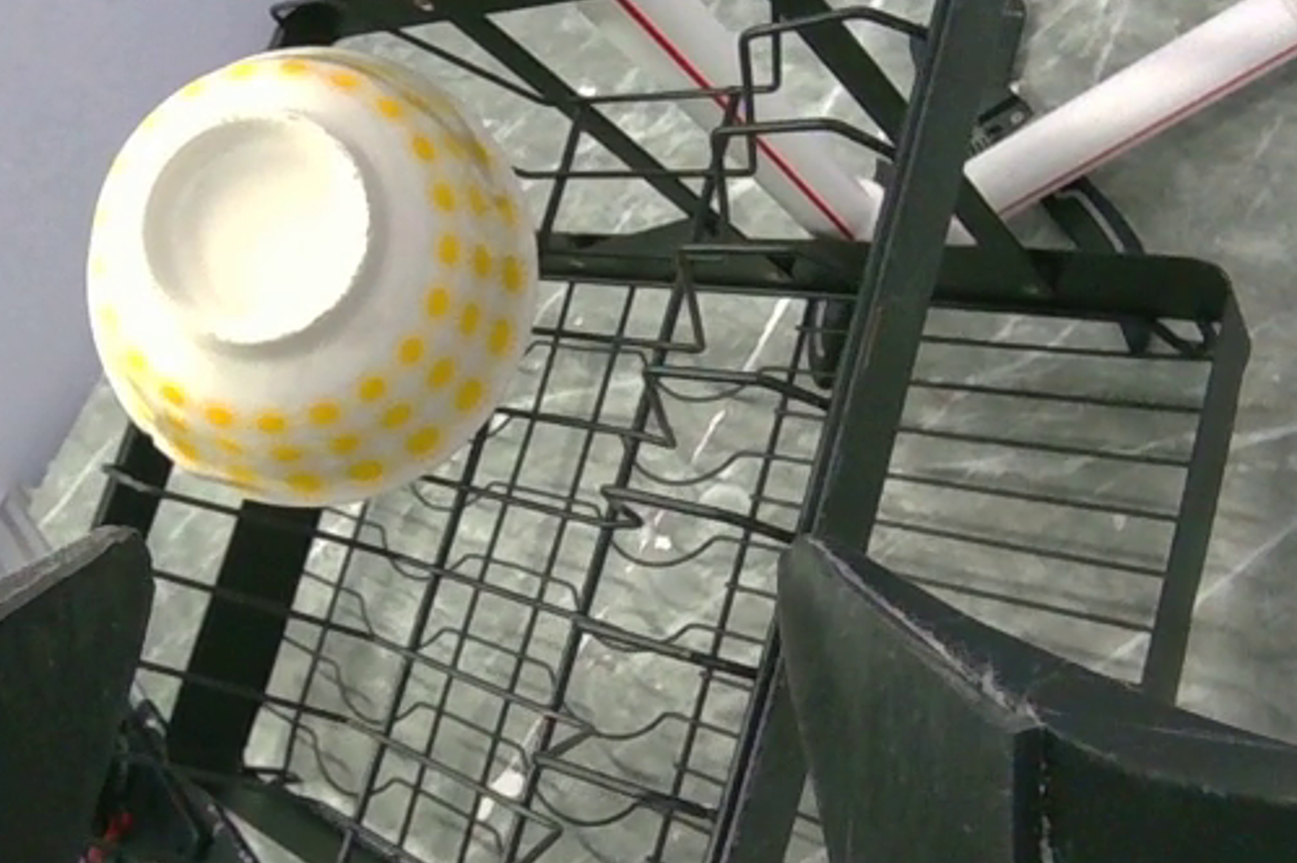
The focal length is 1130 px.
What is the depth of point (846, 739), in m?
0.119
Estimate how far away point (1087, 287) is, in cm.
35.8
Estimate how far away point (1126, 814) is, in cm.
6.6
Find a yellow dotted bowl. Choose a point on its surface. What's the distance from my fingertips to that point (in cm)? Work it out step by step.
Where the fingertips would meet: at (462, 555), depth ≈ 14.9 cm
Yellow dotted bowl: at (313, 256), depth ≈ 24.7 cm
Forward = object depth - fingertip depth = 24.7 - 14.9 = 9.8 cm
Right of the fingertips ≈ -3.7 cm
Down from the fingertips ≈ -5.3 cm
Straight-line distance = sqrt(forward^2 + right^2 + down^2) = sqrt(9.8^2 + (-3.7)^2 + (-5.3)^2) = 11.7 cm
